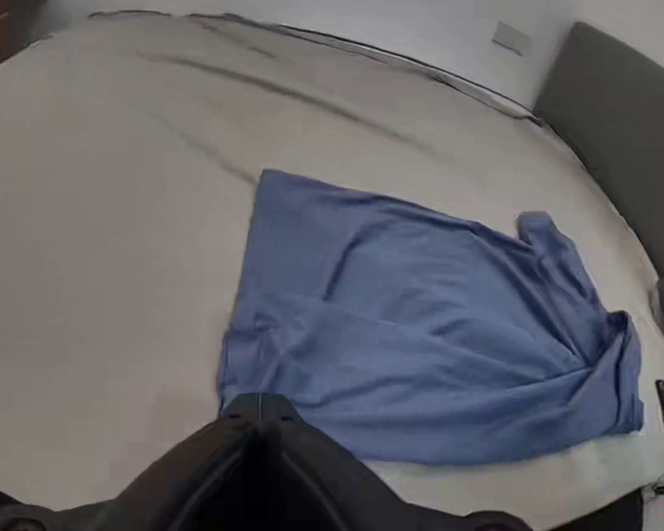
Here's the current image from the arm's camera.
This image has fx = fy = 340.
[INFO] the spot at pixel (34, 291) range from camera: 0.266 meters.
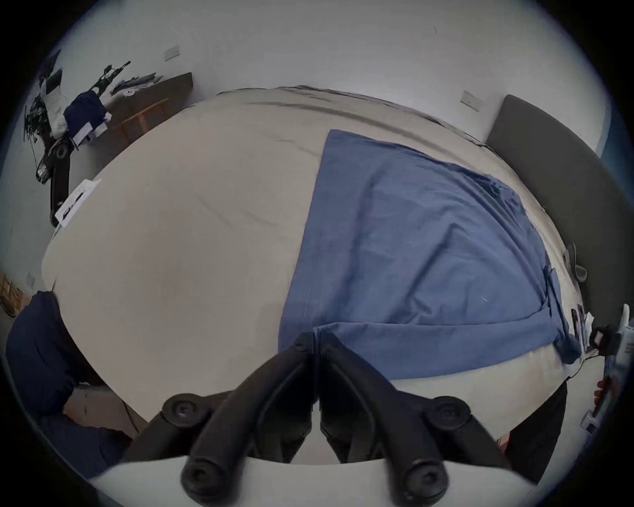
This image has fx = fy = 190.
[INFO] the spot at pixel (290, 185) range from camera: 0.263 meters.
